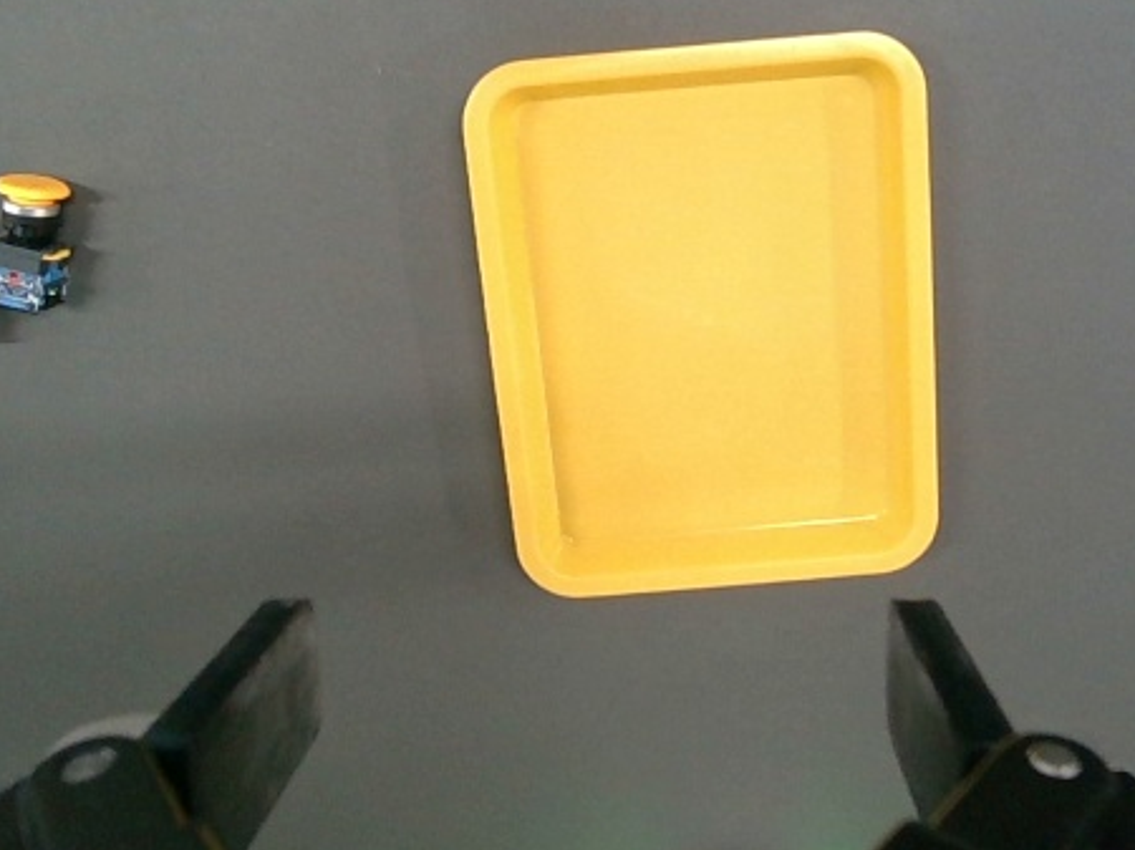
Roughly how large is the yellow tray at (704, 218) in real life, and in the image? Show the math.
Actual size ≈ 33.3 cm
Edge pixels: (689, 49), (734, 584)
Size in pixels = √((734 - 689)² + (584 - 49)²) = 537 px
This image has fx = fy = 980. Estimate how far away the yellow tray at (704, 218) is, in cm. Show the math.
Depth = focal length × actual size / size in pixels = 980 × 33.3 / 537 = 60.8 cm
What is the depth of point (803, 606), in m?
0.65
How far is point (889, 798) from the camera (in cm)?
68.4
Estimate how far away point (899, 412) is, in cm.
61.2
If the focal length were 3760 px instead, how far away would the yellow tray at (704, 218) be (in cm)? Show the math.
Depth = focal length × actual size / size in pixels = 3760 × 33.3 / 537 = 233.2 cm
